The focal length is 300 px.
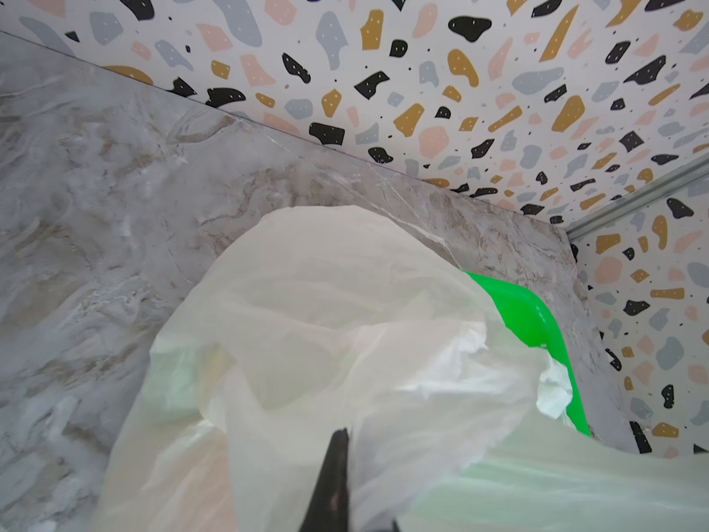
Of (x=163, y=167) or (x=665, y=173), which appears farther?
(x=665, y=173)

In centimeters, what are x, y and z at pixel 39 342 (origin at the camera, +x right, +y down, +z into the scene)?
(-25.9, 5.9, 24.1)

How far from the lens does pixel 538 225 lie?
2.246 ft

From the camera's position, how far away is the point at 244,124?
0.417 metres

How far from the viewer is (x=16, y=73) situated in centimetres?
31.2

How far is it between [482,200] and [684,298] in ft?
1.388

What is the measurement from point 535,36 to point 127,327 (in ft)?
1.789

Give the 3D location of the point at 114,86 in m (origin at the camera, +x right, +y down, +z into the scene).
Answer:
(-0.278, -0.193, 0.354)

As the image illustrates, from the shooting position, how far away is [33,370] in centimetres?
23.2

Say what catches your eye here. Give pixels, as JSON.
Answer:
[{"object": "bright green mesh plastic basket", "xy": [526, 318]}]

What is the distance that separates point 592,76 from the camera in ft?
1.403

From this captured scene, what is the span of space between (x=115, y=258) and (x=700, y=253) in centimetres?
94.0

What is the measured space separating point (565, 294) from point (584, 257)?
0.189 metres

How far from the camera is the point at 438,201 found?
1.802ft

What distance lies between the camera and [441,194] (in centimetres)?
56.2

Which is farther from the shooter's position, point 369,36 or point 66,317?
point 369,36

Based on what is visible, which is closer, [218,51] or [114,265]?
[114,265]

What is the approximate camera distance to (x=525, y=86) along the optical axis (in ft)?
1.430
